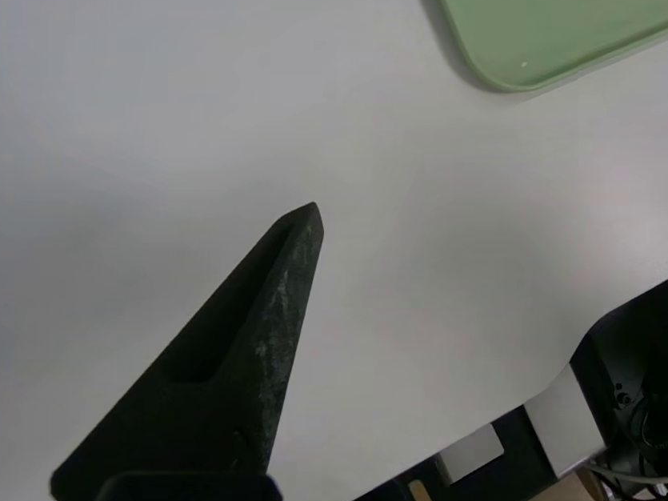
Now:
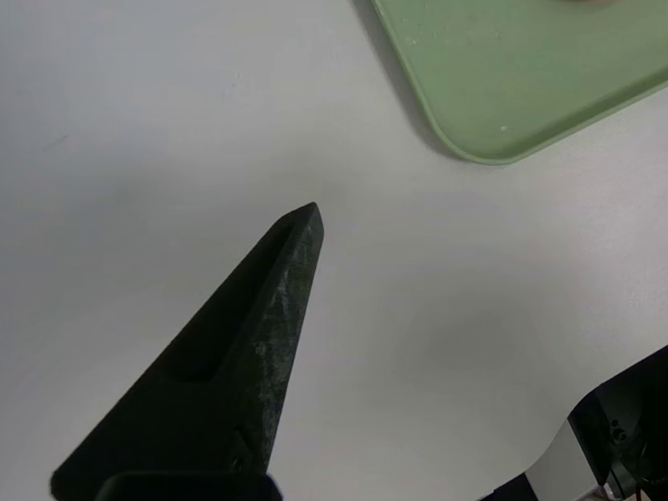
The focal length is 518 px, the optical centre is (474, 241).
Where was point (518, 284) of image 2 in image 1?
[538, 207]
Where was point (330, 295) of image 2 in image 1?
[369, 204]
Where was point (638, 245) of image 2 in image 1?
[645, 179]
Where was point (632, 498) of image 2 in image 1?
[636, 467]
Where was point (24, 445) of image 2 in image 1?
[80, 326]
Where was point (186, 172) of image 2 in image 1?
[248, 81]
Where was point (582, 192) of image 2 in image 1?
[595, 127]
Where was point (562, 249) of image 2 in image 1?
[576, 177]
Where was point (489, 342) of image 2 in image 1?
[510, 259]
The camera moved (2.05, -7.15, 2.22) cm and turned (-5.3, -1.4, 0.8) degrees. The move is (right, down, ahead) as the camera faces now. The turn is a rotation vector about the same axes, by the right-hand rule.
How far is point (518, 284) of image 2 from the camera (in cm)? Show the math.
Same point in image 1: (538, 207)
Lens distortion: small
With the camera's turn undone = (538, 207) rotated by (5.3, 1.4, -0.8) degrees = (551, 157)
Disparity in y = 157 - 284 = -127 px
Pixels from centre = 157 - 241 = -84 px
Depth = (focal length * move down - pixels from centre * move ahead) / disparity = (518 * (-7.15) - (-84) * 2.22) / (-127) = (-3703.7 - (-186.48)) / (-127) = -3517.22 / (-127) = 27.7 cm
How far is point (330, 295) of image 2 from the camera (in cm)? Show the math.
Same point in image 1: (369, 204)
Lens distortion: small
With the camera's turn undone = (369, 204) rotated by (5.3, 1.4, -0.8) degrees = (380, 157)
Disparity in y = 157 - 295 = -138 px
Pixels from centre = 157 - 241 = -84 px
Depth = (focal length * move down - pixels from centre * move ahead) / disparity = (518 * (-7.15) - (-84) * 2.22) / (-138) = (-3703.7 - (-186.48)) / (-138) = -3517.22 / (-138) = 25.5 cm
